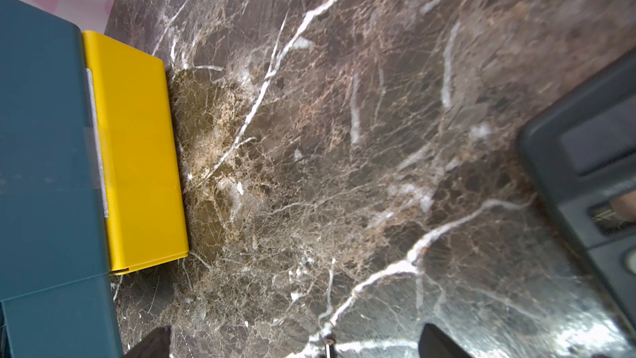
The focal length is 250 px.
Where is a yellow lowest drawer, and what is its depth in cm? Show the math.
Position in the image: (146, 225)
Opposite edges: (123, 44), (150, 265)
Apparent span = √((150 − 123)² + (265 − 44)²) = 223 px
Real span ≈ 20.4 cm
Distance = focal length × real span ÷ apparent span = 250 × 20.4 ÷ 223 = 22.9 cm
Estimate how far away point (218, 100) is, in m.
0.239
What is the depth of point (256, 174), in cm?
21.7
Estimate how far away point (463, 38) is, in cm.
13.1
